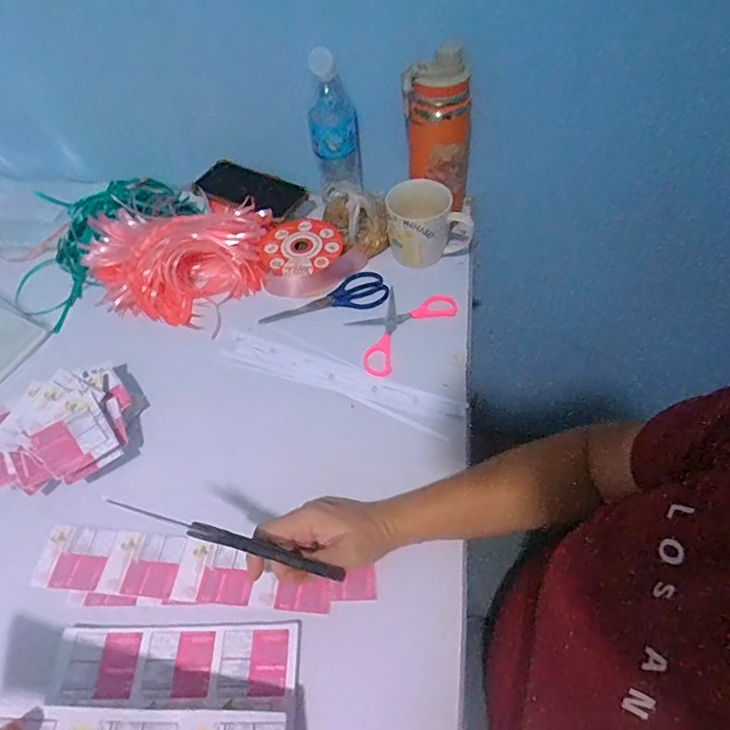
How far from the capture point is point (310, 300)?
0.683 meters

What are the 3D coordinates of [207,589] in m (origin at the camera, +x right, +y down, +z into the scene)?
(-0.147, 0.210, 0.477)

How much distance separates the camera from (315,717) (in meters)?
0.417

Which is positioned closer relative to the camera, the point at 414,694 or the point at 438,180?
the point at 414,694

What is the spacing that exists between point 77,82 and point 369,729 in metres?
0.899

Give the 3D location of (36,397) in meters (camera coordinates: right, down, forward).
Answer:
(-0.348, 0.034, 0.540)

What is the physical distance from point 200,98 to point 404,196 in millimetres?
326

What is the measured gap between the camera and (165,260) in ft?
2.172

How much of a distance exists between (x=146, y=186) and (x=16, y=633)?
65.9 centimetres

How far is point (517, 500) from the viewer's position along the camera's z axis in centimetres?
44.5

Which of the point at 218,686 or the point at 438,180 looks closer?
the point at 218,686

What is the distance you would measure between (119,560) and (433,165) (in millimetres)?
582

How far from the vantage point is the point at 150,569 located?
1.612ft

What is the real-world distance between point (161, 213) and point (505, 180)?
51.4 cm

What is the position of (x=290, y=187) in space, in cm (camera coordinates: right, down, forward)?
(-11.2, -26.8, 76.9)

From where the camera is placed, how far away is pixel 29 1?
0.690 meters

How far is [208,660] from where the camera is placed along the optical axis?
438mm

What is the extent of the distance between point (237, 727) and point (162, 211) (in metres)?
0.689

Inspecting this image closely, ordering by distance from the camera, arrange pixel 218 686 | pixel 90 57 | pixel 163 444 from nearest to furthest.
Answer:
pixel 218 686
pixel 163 444
pixel 90 57

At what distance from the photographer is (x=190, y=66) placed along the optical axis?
68.4cm

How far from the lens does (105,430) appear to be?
52.3cm

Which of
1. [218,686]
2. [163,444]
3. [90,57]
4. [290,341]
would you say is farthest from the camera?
[90,57]
